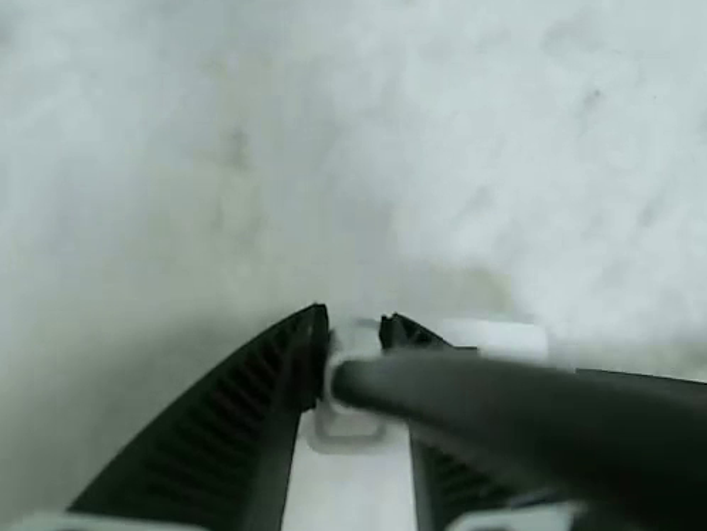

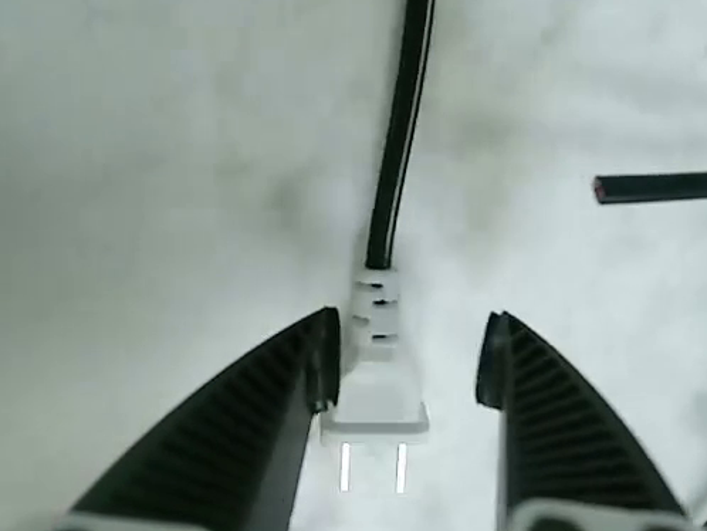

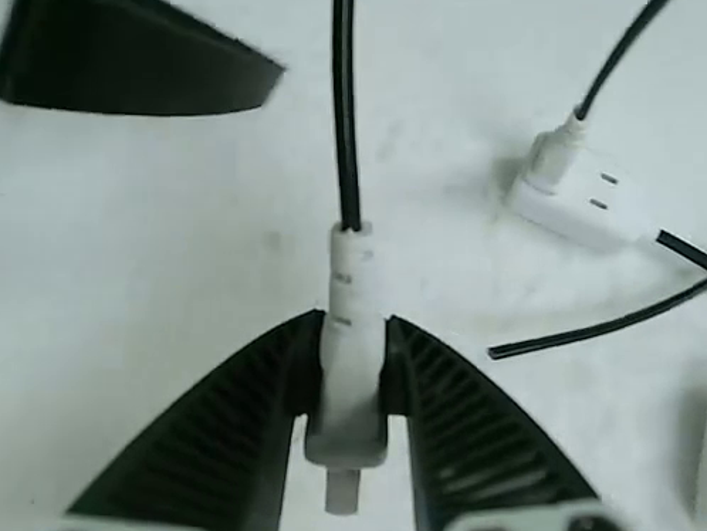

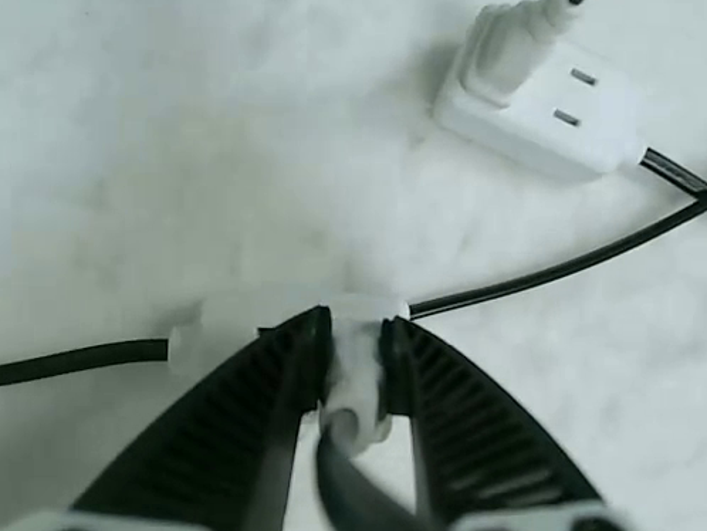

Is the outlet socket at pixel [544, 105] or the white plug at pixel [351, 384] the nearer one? Closer: the white plug
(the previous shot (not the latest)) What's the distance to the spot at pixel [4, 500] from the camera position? 22.2cm, roughly.
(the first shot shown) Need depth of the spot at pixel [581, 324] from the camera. About 15.2cm from the camera.
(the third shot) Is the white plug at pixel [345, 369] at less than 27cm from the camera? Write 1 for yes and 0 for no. 1
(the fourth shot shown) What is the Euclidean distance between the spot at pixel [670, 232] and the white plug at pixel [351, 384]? 11.6cm or so.
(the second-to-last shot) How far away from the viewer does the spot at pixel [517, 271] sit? Roughly 25.6cm from the viewpoint.
